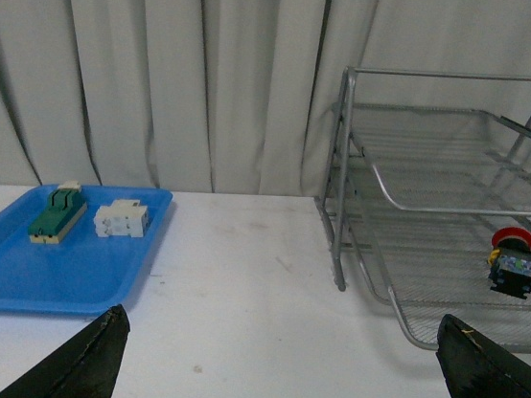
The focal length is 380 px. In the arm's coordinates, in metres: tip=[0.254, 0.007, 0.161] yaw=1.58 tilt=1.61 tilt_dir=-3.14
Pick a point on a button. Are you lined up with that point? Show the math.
Button: at (513, 234)
Going straight down, the gripper lands: below the picture
Offset right in the picture ≈ 0.288 m
Offset up in the picture ≈ 0.275 m
Picture right, in the arm's axes = (cos(yaw), sin(yaw)) = (cos(1.58), sin(1.58)) = (-0.009, 1.000)
Picture up, in the arm's axes = (-sin(yaw), cos(yaw)) = (-1.000, -0.009)
Move = offset right × picture right + offset up × picture up = 0.288 × (-0.009, 1.000) + 0.275 × (-1.000, -0.009) = (-0.278, 0.286) m
Target = tip + move = (0.254, 0.007) + (-0.278, 0.286) = (-0.024, 0.293) m
Length of the move = √((-0.278)² + 0.286²) = 0.399 m
Lined up (within 0.02 m)? 0.399 ≥ 0.02, so no
